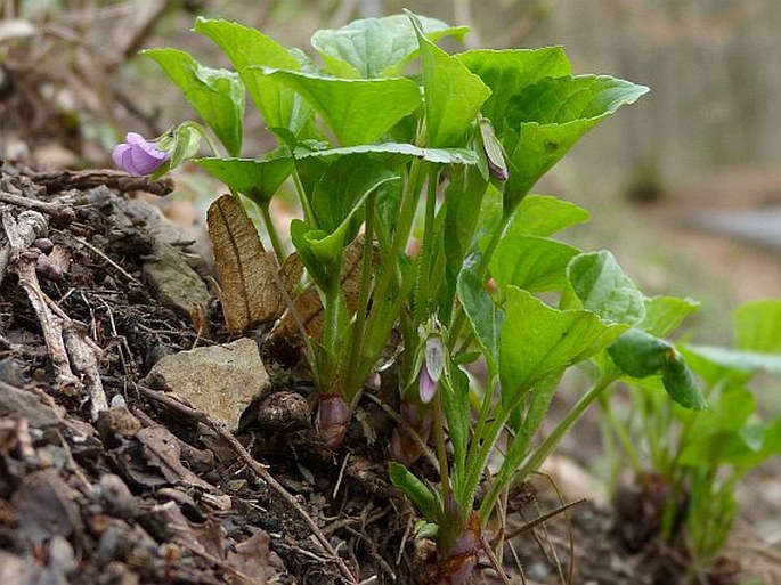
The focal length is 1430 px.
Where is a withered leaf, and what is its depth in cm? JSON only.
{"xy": [246, 267], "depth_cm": 34.6}
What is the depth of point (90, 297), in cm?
33.7
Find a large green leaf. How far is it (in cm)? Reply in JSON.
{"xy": [352, 102], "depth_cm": 30.8}
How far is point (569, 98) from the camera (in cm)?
32.1
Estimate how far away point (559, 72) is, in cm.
32.8
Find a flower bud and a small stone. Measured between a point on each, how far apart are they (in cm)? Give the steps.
Flower bud: at (431, 368), depth: about 30.8 cm
Small stone: at (214, 379), depth: about 32.5 cm
Offset in the image plane: about 4.9 cm
Depth offset = 32.5 - 30.8 = 1.7 cm
Distance = sqrt(offset in the image plane^2 + depth offset^2) = sqrt(4.9^2 + 1.7^2) = 5.2 cm
